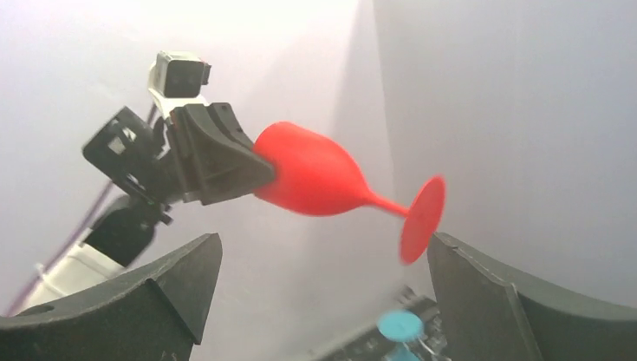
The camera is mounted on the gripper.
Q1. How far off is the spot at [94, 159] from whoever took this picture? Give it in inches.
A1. 16 inches

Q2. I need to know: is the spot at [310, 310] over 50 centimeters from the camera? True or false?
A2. true

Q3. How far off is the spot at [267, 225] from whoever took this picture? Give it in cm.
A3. 91 centimeters

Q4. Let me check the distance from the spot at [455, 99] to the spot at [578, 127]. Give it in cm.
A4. 26 centimeters

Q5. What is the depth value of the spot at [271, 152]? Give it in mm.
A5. 334 millimeters

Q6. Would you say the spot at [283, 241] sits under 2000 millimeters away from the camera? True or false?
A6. true

